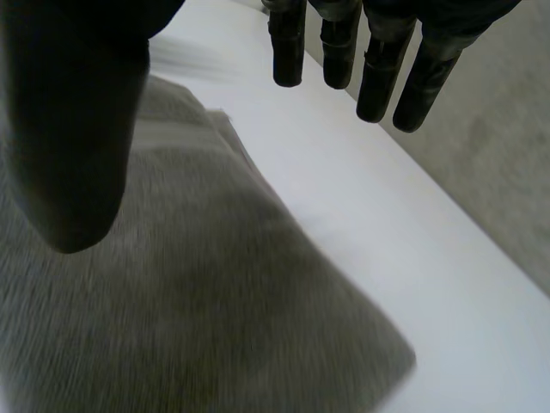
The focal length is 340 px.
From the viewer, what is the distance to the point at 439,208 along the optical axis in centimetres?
53.1

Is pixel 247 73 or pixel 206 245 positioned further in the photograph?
pixel 247 73

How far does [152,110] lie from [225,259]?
180 mm

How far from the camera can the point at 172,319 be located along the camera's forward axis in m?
0.20

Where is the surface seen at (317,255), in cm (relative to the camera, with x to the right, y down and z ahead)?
(4.0, 4.6, 30.1)

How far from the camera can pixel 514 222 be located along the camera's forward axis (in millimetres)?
527

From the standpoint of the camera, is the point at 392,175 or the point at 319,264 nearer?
the point at 319,264

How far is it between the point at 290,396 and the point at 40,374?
5.31 inches

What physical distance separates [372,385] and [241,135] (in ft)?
0.90

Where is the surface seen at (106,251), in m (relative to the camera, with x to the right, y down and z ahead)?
(-0.106, 0.031, 0.216)

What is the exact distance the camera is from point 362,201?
417 mm

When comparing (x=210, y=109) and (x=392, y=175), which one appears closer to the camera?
(x=210, y=109)

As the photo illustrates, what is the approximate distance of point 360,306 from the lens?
28.2cm

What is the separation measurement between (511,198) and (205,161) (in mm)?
489

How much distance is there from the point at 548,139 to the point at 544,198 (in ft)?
0.28

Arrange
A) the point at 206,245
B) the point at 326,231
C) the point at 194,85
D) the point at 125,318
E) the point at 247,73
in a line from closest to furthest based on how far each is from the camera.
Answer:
the point at 125,318, the point at 206,245, the point at 326,231, the point at 194,85, the point at 247,73

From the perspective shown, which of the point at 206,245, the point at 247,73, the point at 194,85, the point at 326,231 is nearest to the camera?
the point at 206,245

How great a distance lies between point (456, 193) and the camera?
585mm

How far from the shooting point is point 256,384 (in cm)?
20.0

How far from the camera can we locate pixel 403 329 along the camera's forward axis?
295 mm

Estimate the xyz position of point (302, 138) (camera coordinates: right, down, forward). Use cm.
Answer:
(4.1, -8.6, 45.4)

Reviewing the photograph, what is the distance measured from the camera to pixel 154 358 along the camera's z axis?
187 mm

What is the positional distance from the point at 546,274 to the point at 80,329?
61.1cm
